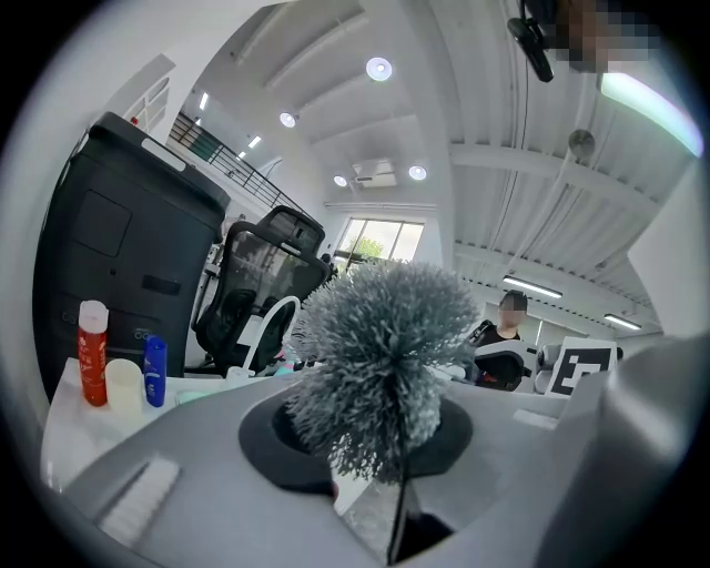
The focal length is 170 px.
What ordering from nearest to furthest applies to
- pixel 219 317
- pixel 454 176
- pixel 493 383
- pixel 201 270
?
pixel 493 383, pixel 201 270, pixel 219 317, pixel 454 176

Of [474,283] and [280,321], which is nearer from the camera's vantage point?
[280,321]

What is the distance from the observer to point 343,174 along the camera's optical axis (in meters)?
5.588

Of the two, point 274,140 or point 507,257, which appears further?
point 274,140

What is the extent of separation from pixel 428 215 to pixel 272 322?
214.83 inches

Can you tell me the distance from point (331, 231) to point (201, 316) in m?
6.556

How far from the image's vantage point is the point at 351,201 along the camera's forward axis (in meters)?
6.136

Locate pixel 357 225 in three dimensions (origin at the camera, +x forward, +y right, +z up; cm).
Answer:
(660.3, 12.0, 232.3)

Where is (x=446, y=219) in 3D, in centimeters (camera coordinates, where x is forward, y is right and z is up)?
(193.8, 118.5, 82.6)

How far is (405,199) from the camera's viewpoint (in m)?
4.912

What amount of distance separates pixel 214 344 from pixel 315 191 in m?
6.585

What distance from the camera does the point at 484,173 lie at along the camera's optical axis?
127.6 cm

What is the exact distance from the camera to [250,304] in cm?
72.5

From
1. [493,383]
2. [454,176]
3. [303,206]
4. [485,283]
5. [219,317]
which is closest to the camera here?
[493,383]

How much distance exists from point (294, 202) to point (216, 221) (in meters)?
5.802

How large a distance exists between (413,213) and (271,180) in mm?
4718

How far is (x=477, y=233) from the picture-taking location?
2.211m

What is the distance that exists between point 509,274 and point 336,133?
582.4 cm

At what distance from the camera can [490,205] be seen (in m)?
1.609

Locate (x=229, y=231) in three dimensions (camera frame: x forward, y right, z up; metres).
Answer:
(0.578, -0.515, 0.212)

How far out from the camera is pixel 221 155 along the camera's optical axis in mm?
3186

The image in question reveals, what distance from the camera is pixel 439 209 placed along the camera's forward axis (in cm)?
182.2

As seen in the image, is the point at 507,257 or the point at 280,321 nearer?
the point at 280,321
